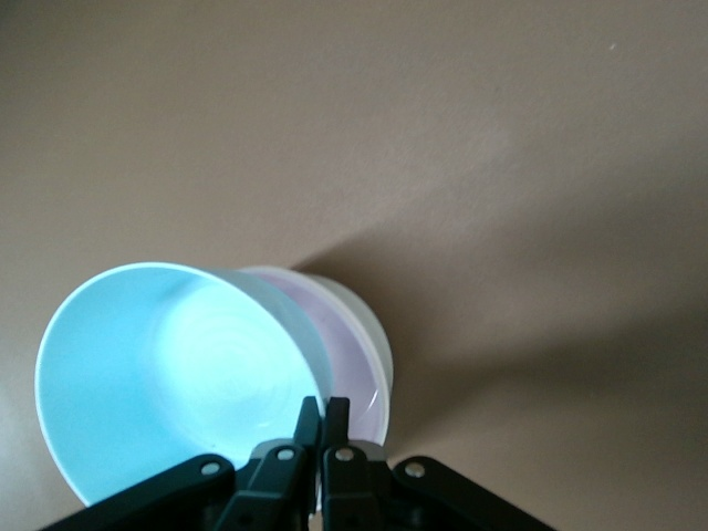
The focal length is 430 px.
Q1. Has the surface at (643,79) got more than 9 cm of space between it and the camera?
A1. yes

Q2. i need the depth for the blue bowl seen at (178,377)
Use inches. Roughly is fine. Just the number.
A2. 8

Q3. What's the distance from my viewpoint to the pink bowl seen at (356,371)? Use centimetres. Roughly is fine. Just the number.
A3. 22

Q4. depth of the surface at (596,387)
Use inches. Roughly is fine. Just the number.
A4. 8

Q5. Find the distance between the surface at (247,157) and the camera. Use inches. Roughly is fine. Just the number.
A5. 10

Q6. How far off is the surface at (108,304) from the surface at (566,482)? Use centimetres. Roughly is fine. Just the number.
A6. 22

